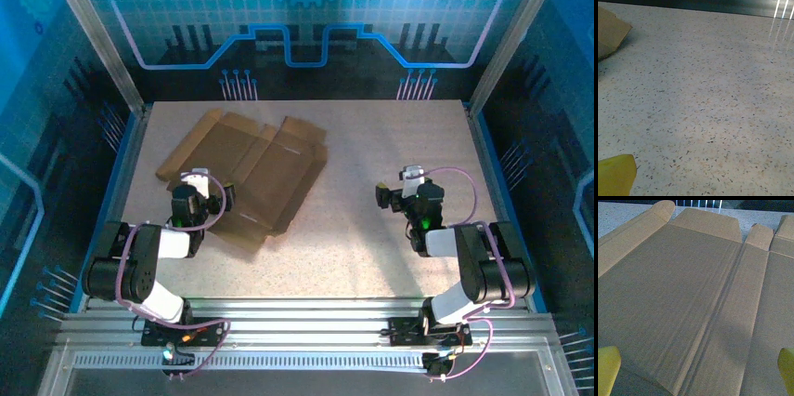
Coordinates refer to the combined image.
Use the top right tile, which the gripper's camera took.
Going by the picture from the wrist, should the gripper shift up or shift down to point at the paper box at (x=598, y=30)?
The gripper should go up.
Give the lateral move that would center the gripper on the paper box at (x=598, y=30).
Roughly 22.3cm left.
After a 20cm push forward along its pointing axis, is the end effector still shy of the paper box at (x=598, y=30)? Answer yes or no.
Yes
